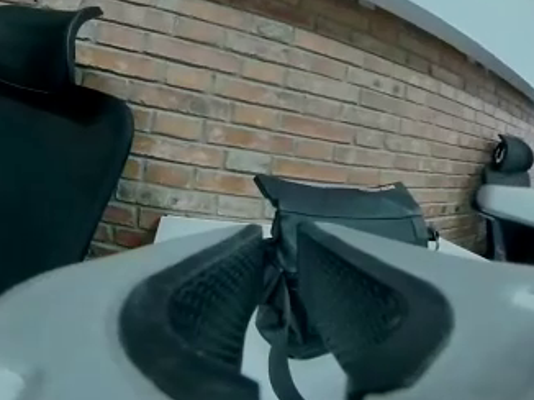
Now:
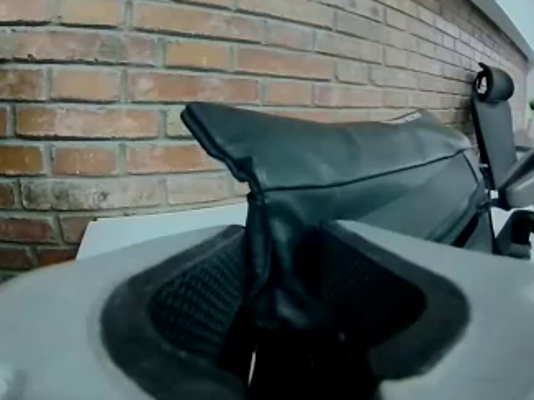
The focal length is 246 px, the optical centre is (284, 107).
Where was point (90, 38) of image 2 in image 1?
[185, 97]
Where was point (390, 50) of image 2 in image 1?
[407, 121]
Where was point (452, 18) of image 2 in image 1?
[476, 92]
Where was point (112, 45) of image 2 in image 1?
[199, 103]
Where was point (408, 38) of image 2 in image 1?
[426, 111]
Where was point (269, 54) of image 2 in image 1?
[304, 121]
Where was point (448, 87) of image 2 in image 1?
[463, 155]
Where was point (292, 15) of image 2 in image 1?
[326, 93]
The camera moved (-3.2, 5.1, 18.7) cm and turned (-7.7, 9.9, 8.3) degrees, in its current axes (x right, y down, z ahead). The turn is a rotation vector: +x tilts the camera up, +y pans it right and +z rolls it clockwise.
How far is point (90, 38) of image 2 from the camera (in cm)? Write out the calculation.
Match in image 1: (185, 97)
Lens distortion: too large to triangulate
Depth ≈ 32.1 cm
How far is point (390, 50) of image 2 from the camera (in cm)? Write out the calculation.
Match in image 1: (407, 121)
Lens distortion: too large to triangulate
Depth ≈ 66.9 cm
